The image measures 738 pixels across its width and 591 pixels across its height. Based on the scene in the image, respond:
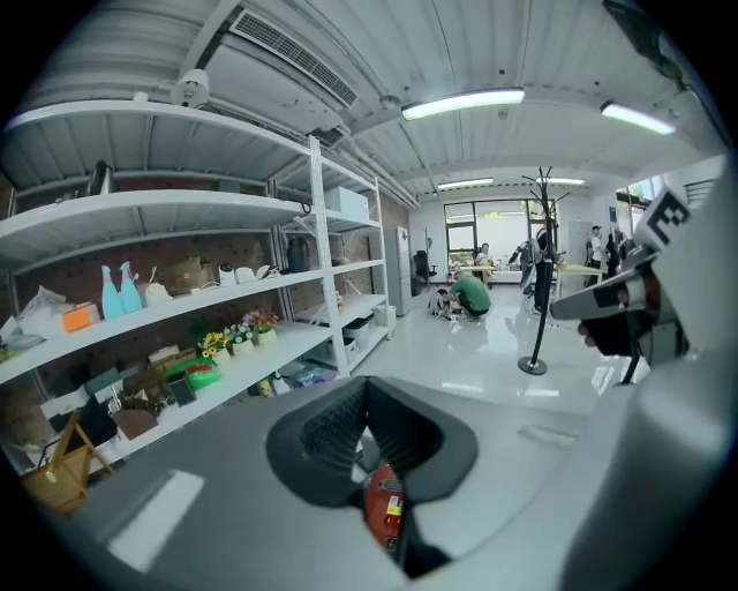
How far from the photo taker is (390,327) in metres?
2.17

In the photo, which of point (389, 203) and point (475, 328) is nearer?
point (475, 328)

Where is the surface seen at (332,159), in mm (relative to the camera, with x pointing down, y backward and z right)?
(-1898, -1982, -527)

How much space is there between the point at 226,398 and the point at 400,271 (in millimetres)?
2600

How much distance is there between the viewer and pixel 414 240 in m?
5.33

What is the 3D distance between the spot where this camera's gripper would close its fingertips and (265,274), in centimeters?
91.8

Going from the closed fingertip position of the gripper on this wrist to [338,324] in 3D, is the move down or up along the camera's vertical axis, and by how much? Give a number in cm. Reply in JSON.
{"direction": "down", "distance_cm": 14.0}

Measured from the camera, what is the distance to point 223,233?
1001 millimetres

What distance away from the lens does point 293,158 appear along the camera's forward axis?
95.2 cm

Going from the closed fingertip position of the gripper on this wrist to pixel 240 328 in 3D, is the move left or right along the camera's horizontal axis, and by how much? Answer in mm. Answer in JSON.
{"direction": "left", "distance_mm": 734}

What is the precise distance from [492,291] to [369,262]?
12.808 ft

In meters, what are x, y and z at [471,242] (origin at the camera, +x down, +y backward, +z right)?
(-1.705, -4.790, 3.073)

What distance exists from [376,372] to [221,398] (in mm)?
1252

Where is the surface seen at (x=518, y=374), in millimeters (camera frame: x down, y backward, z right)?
(664, -1171, 1278)

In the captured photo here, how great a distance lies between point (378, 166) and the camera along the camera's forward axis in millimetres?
2338

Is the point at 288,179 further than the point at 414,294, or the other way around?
the point at 414,294

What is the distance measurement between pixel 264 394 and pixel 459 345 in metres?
1.91

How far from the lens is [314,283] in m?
1.86

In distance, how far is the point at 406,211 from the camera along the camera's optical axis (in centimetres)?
514.1

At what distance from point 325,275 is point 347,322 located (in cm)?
44.0

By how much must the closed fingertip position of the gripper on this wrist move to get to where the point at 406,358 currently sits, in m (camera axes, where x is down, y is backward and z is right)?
(0.571, -1.616, 0.357)

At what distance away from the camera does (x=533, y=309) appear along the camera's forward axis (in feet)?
7.91

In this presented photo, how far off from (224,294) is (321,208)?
778 millimetres

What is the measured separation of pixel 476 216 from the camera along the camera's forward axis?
456.9 cm

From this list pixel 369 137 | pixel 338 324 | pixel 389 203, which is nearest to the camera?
pixel 338 324

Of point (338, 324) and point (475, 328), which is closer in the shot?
point (338, 324)

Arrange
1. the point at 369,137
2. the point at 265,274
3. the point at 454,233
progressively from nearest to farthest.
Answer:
the point at 265,274, the point at 369,137, the point at 454,233
